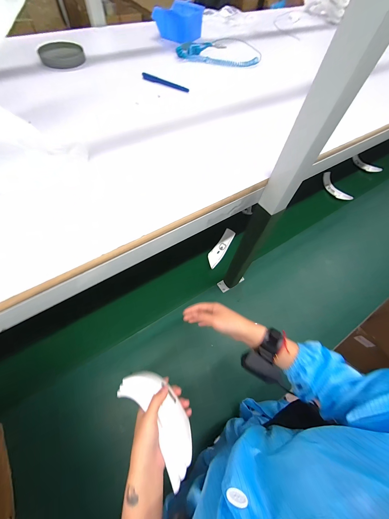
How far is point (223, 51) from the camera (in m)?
0.637
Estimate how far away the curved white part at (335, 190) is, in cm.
104.3
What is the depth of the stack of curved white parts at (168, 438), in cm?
37.8
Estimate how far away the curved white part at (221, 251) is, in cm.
82.4
